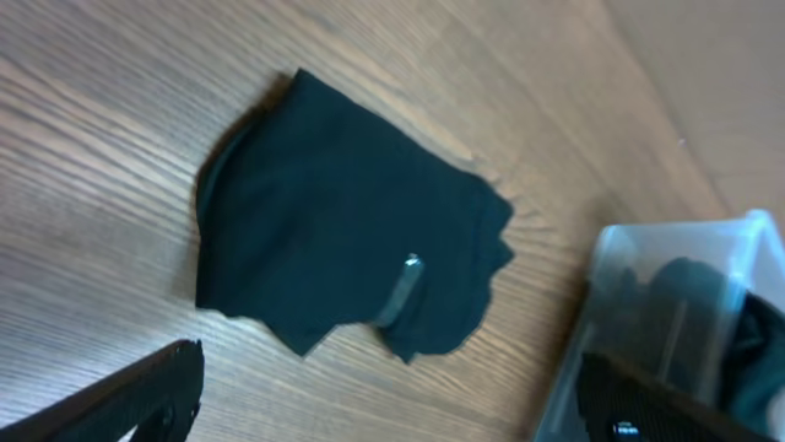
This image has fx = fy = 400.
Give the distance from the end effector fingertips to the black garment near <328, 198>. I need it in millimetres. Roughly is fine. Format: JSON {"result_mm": 150}
